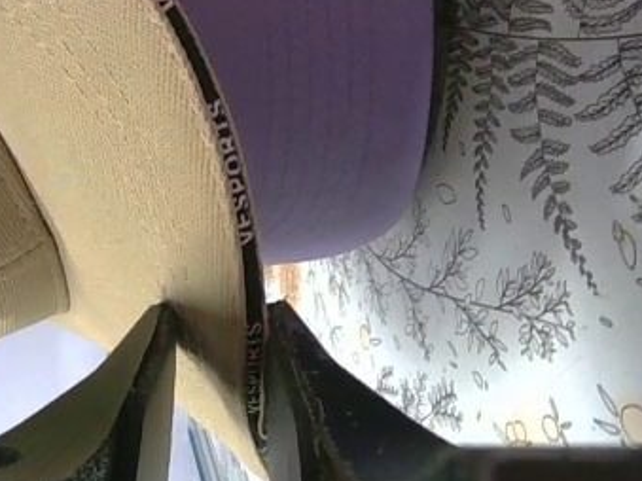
In this image, the point at [485, 116] is behind the point at [35, 165] by roughly 4.0 cm.
In this image, the point at [510, 339] is behind the point at [203, 222] by roughly 7.0 cm.
In this image, the point at [521, 2] is behind the point at [211, 300] by roughly 4.6 cm.
